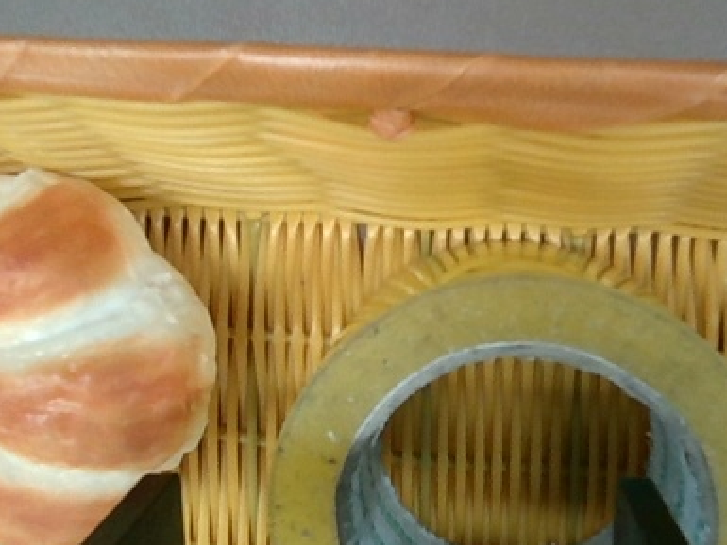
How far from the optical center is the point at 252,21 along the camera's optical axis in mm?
198

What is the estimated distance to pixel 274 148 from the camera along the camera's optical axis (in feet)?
0.537

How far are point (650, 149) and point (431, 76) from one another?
0.155 ft

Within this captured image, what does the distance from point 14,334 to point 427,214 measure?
3.88 inches

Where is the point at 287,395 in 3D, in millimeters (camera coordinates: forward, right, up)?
(211, -21, -34)

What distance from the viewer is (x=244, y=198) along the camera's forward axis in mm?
193

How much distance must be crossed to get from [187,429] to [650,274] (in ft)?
0.410

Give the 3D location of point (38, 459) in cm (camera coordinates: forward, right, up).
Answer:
(17.0, -7.1, -4.1)

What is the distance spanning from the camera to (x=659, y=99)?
0.422ft

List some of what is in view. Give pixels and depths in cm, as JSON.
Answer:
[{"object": "tape", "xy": [525, 302], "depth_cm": 14.8}, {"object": "croissant", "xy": [63, 351], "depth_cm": 16.5}]

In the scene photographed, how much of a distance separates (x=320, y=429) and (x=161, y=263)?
59 millimetres

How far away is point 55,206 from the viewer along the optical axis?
173mm

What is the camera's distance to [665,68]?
0.419ft

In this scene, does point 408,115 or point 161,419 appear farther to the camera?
point 161,419

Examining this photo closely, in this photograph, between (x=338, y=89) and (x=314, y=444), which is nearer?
(x=338, y=89)

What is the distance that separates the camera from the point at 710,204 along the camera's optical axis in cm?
16.8

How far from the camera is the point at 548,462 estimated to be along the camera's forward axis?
20.7 centimetres

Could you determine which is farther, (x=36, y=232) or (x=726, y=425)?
(x=36, y=232)
